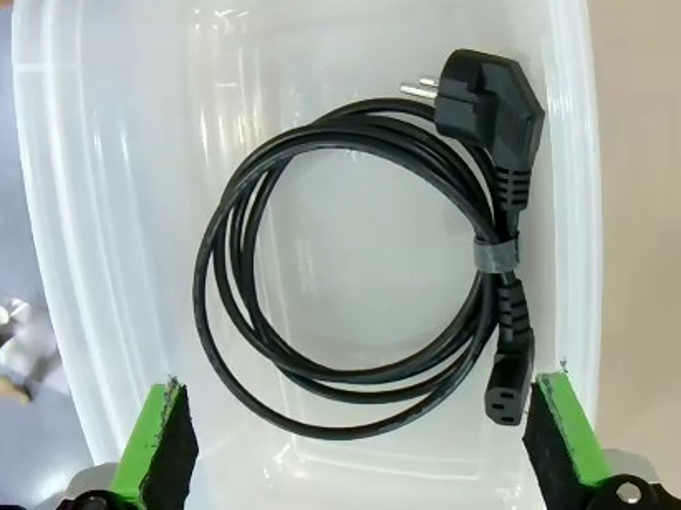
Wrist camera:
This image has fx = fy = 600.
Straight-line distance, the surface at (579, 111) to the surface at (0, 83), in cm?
191.2 centimetres
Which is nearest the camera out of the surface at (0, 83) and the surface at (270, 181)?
It looks like the surface at (270, 181) is nearer.
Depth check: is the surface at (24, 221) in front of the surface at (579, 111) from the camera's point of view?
no
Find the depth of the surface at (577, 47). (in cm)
It's about 14.5 centimetres away.
